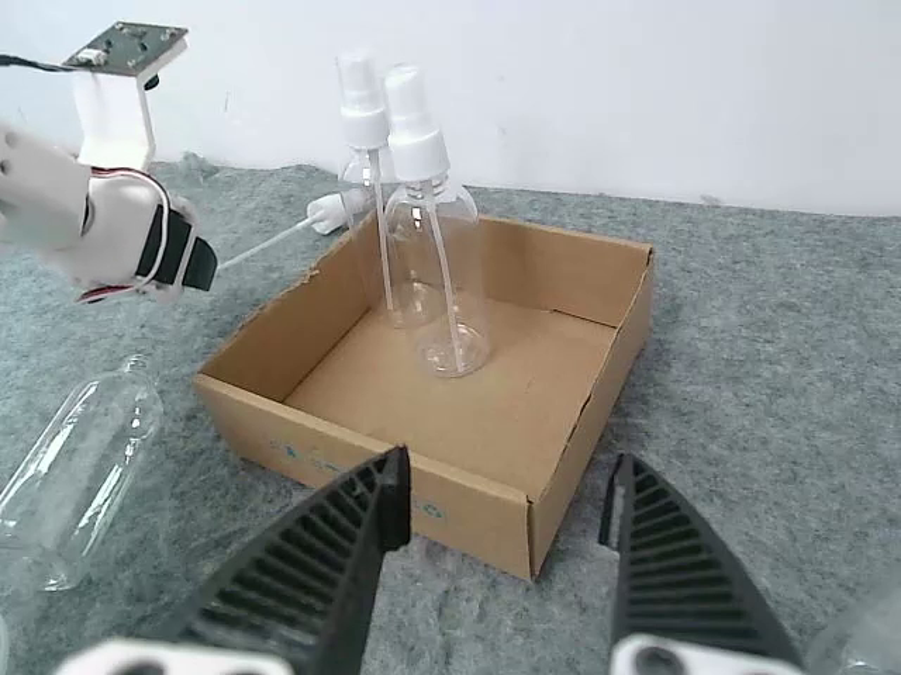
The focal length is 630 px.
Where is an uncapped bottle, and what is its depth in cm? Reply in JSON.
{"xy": [78, 457], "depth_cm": 38.4}
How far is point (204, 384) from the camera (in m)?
0.328
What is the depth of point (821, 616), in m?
0.274
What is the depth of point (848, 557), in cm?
29.4
